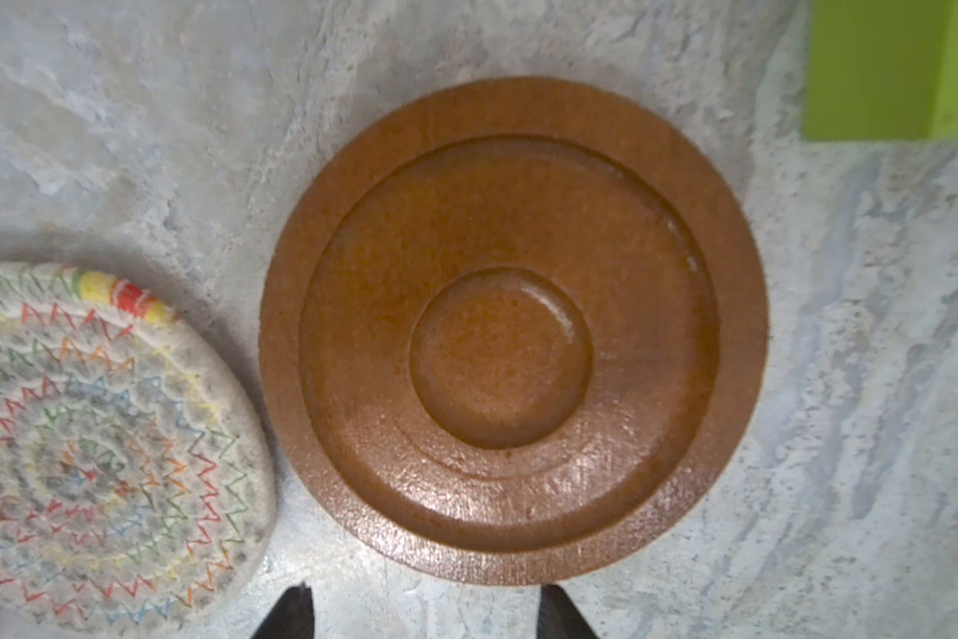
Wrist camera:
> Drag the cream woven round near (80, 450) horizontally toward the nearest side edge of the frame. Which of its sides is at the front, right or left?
Left.
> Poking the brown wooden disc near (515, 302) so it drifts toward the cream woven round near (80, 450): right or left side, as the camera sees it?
Right.
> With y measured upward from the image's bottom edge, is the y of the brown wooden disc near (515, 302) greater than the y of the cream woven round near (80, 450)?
Yes.
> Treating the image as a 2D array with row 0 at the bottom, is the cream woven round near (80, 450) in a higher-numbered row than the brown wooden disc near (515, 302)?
No.
